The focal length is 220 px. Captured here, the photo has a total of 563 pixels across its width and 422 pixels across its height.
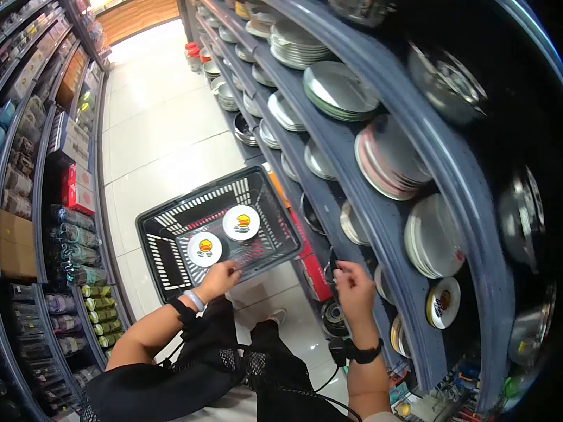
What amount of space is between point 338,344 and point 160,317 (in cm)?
33.3

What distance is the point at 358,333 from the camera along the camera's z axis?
317 mm

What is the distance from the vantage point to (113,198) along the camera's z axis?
1.318 m

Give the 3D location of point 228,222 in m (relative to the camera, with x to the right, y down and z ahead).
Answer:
(-0.188, 0.041, 0.758)

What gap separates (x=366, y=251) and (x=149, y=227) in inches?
38.69

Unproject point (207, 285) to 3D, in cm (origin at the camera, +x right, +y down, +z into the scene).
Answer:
(-15.6, 16.3, 42.9)

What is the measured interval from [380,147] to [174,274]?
28.82 inches

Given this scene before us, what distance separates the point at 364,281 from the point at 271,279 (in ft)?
3.241

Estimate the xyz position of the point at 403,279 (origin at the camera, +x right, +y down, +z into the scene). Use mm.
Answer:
(283, 159, 424)

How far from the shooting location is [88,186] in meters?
1.047

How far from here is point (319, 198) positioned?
0.710m

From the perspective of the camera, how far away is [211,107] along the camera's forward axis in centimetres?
209.5

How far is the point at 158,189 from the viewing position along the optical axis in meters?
2.010

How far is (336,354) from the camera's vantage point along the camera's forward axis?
340 millimetres

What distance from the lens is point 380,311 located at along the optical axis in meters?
0.641

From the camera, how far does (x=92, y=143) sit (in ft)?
3.978
